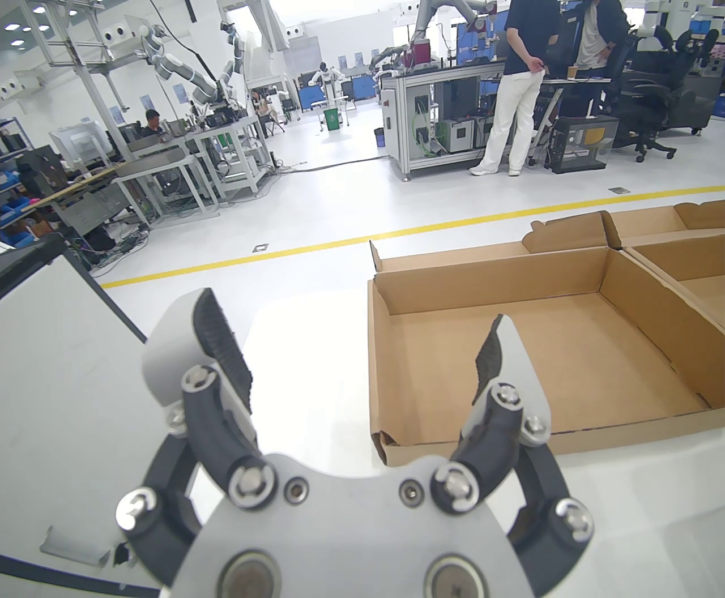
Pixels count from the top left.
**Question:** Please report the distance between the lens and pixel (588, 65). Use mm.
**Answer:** 2158 millimeters, roughly.

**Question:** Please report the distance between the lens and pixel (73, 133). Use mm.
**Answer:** 2699 millimeters, roughly.

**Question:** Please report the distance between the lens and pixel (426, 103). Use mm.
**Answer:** 2545 millimeters, roughly.

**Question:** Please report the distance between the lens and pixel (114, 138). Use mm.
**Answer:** 3056 millimeters, roughly.

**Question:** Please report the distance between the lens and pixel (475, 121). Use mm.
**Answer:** 2549 millimeters, roughly.

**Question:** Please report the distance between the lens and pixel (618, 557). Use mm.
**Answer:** 166 millimeters, roughly.

